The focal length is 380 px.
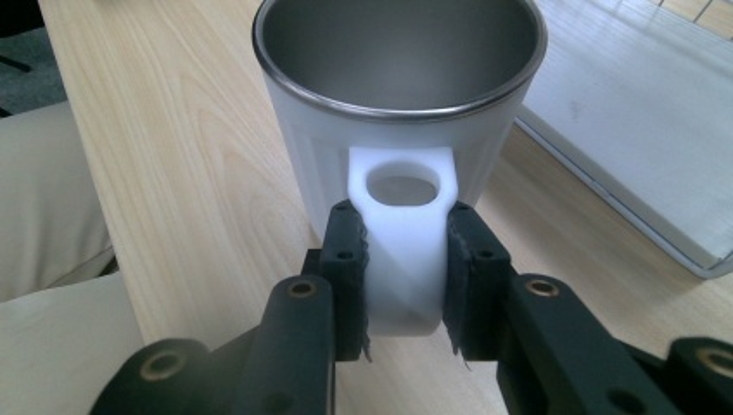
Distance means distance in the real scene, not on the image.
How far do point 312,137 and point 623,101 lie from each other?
20.3 centimetres

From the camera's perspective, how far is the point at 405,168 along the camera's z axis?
92 millimetres

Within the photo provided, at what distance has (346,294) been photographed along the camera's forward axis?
0.07m

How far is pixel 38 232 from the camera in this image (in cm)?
31.9

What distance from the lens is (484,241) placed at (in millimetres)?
73

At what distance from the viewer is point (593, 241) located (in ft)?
0.60

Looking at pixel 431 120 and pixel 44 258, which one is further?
pixel 44 258

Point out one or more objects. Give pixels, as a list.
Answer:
- mug [398,95]

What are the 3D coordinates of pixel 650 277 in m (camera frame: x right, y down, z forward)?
(0.131, 0.033, 0.172)

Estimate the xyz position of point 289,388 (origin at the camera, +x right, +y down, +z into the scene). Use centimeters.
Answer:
(-1.0, 2.3, 4.7)

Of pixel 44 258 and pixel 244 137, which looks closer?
pixel 244 137

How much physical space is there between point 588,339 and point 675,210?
0.16 metres

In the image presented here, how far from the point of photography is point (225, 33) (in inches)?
11.19

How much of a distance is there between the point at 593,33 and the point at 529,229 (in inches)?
6.19

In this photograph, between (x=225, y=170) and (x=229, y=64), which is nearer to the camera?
(x=225, y=170)

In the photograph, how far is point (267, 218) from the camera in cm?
19.4

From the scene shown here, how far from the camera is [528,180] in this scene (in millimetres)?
203

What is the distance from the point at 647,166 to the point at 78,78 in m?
0.35
